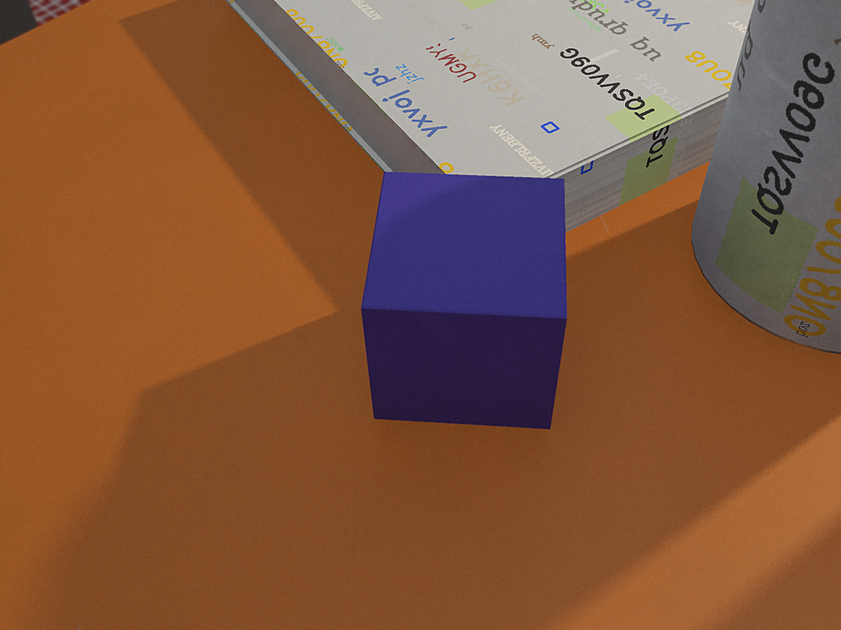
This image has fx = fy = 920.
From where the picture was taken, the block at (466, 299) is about 197 mm away.
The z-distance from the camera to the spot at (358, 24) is 297 mm.
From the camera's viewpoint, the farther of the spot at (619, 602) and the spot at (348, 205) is the spot at (348, 205).
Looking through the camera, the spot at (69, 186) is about 289 mm away.
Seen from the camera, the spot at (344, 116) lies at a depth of 304 mm.
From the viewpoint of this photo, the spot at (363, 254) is 267 mm away.
